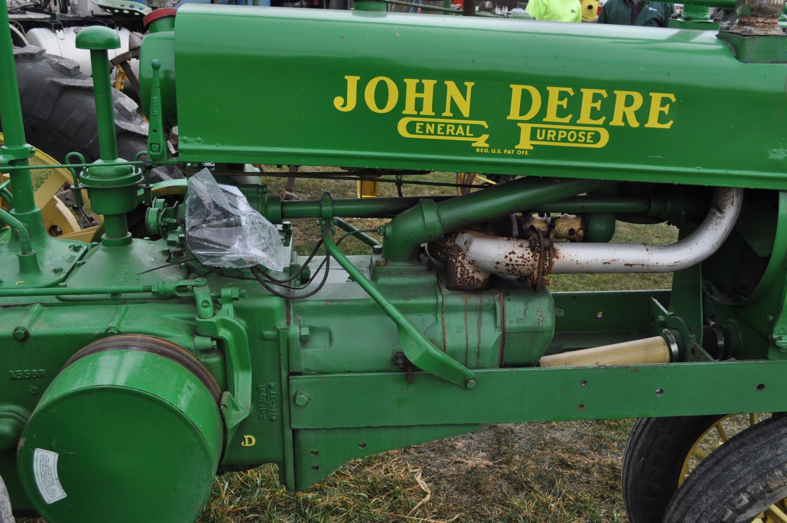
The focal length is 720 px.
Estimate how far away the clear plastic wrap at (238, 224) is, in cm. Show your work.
Edge pixels: (189, 177), (281, 271)
Physical size ≈ 36.9 cm
Apparent size = √((281 - 189)² + (271 - 177)²) = 132 px
Distance from the camera = focal length · physical size / apparent size = 720 · 36.9 / 132 = 201.3 cm
